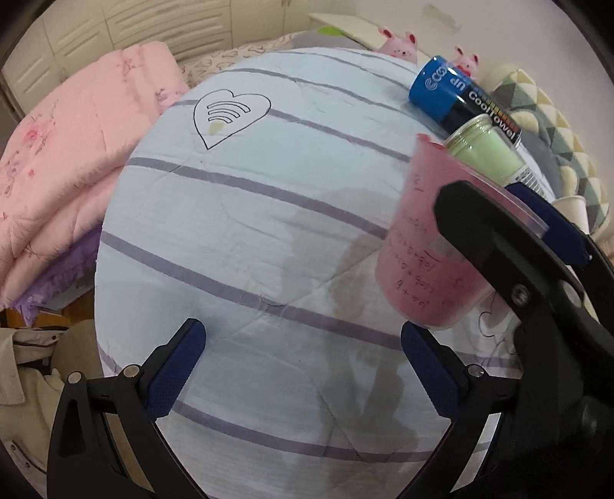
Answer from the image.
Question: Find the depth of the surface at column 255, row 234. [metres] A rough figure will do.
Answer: About 0.12 metres.

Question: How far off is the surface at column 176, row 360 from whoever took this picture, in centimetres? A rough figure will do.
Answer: Roughly 8 centimetres.

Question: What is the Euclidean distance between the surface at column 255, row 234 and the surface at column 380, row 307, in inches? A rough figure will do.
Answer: About 3 inches, straight-line.

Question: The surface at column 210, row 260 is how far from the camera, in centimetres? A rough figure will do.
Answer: Around 11 centimetres.

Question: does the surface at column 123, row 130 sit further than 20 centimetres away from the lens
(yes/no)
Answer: yes

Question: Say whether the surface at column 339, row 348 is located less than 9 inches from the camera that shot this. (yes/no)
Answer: yes

